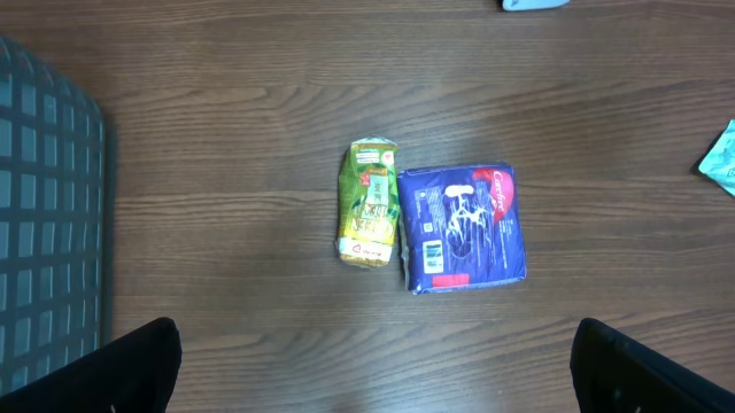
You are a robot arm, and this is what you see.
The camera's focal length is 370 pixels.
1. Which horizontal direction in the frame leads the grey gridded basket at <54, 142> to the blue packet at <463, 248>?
right
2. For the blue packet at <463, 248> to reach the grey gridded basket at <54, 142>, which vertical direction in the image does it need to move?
up
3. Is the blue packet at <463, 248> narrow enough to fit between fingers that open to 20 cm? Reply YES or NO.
YES
